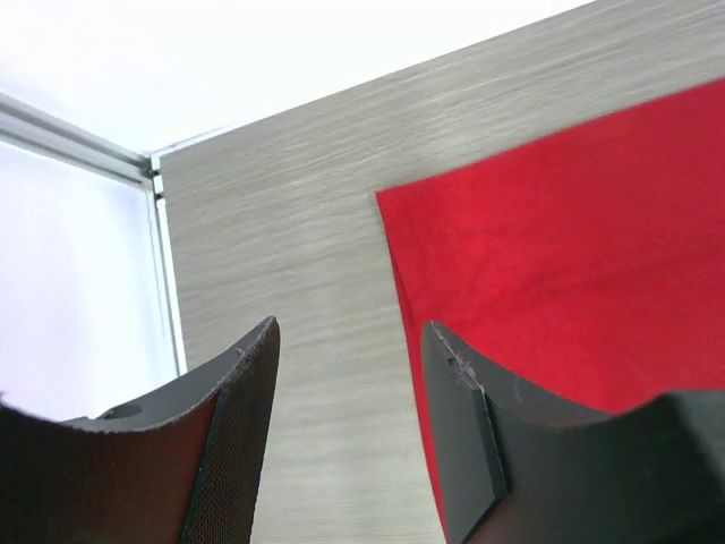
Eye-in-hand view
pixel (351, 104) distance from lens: 0.445 m.
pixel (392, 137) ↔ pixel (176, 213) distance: 0.255 m.
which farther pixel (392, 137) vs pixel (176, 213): Pixel (176, 213).
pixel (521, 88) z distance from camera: 0.398 m.
